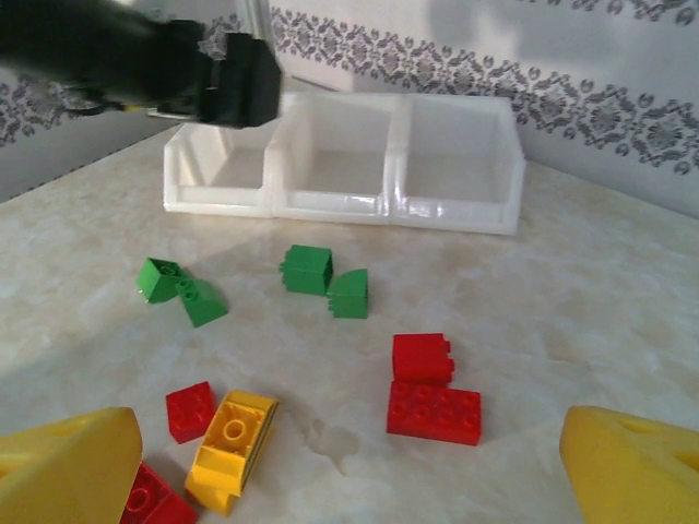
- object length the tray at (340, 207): 37 cm.
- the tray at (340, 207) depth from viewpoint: 43 cm.
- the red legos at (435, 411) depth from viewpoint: 29 cm.
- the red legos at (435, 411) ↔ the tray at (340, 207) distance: 22 cm.
